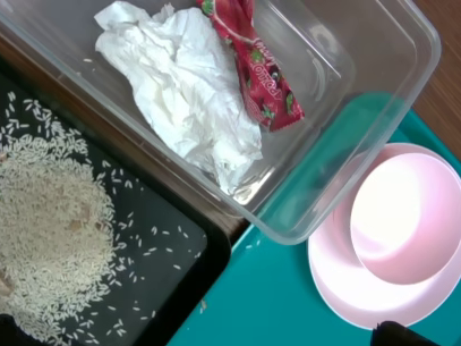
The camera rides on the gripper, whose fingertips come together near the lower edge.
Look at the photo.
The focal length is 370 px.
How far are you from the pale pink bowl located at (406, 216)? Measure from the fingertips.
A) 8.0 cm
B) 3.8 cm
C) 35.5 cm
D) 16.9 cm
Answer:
C
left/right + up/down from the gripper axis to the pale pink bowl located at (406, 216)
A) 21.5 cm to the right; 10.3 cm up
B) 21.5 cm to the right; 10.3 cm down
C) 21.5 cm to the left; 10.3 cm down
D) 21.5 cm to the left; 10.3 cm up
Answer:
B
